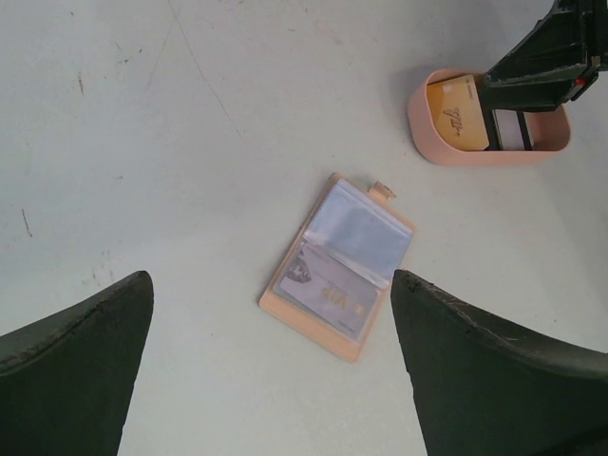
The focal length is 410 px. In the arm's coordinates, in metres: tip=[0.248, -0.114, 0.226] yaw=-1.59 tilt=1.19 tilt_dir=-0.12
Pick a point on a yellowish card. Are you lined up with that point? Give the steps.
Yellowish card: at (453, 100)
Going straight down, the gripper lands at: (213, 322)
Error right in the picture ≈ 0.252 m
Error up in the picture ≈ 0.243 m
Picture right, in the arm's axes = (cos(yaw), sin(yaw)) = (cos(-1.59), sin(-1.59)) = (-0.019, -1.000)
Picture up, in the arm's axes = (-sin(yaw), cos(yaw)) = (1.000, -0.019)
Move = error right × picture right + error up × picture up = 0.252 × (-0.019, -1.000) + 0.243 × (1.000, -0.019) = (0.238, -0.257) m
New position = tip + move = (0.248, -0.114) + (0.238, -0.257) = (0.486, -0.371) m
Length of the move = √(0.238² + (-0.257)²) = 0.350 m
Lined up (within 0.02 m)? 0.350 ≥ 0.02, so no
